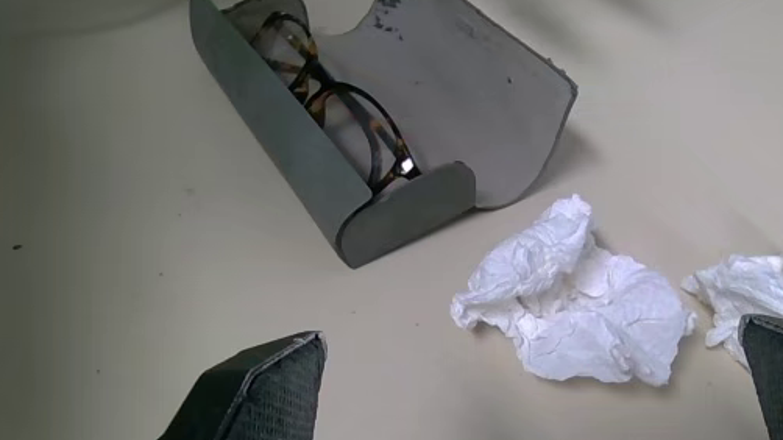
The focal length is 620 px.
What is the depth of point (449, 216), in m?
0.238
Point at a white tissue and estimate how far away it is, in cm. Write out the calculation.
Position in the image: (582, 312)
Endpoints: (501, 244), (644, 381)
Size in pixels = sqrt((644 - 501)**2 + (381 - 244)**2) = 198 px
Real size ~ 6.3 cm
Depth = focal length * real size / size in pixels = 620 * 6.3 / 198 = 19.7 cm
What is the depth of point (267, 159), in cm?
25.6
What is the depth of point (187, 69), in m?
0.291
